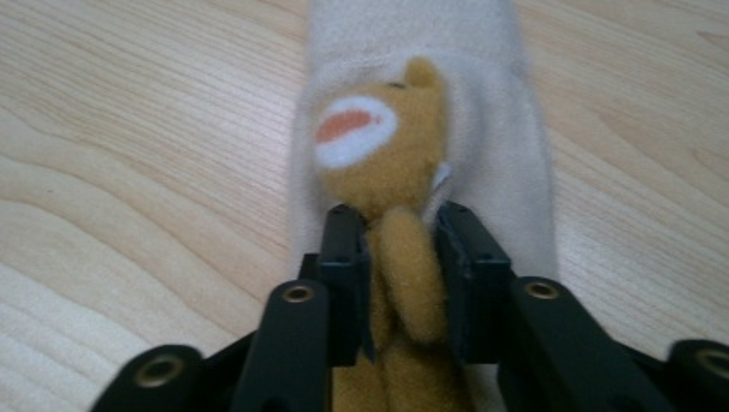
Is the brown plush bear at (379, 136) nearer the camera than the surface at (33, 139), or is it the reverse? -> the brown plush bear at (379, 136)
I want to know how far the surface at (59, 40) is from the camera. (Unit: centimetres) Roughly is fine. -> Roughly 15 centimetres.
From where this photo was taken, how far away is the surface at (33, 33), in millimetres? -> 155 millimetres from the camera.
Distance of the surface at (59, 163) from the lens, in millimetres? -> The camera is 131 millimetres from the surface at (59, 163).
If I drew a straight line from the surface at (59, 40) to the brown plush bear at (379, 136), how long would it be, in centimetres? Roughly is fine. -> Around 15 centimetres, point to point.
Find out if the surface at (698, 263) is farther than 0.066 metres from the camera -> Yes.
